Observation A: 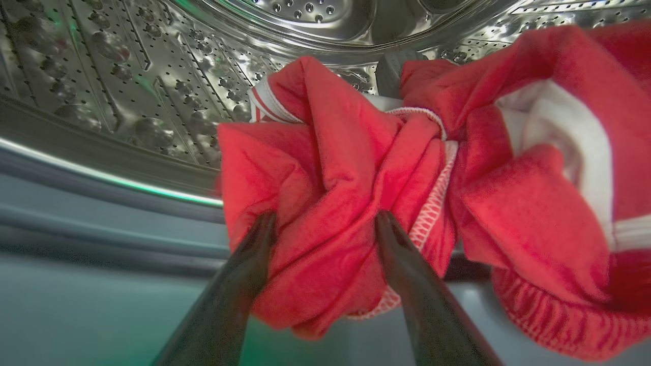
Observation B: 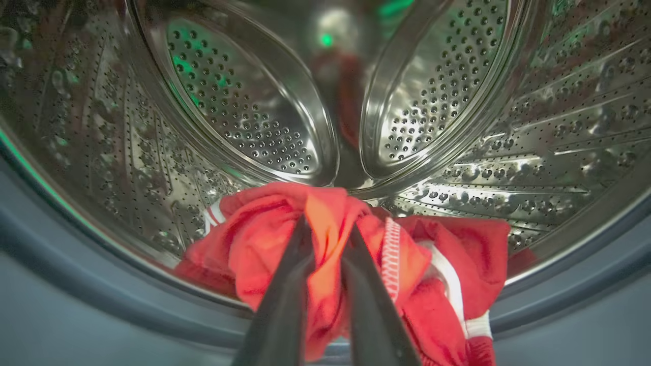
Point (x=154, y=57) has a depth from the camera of 27.8 centimeters.
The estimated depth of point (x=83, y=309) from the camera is 10.7 centimeters.
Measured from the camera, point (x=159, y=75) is 28.6 centimeters away.
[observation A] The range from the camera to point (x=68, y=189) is 9.4 centimeters.
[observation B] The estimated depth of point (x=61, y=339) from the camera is 9.4 centimeters.
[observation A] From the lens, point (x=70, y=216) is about 9.1 centimeters away.
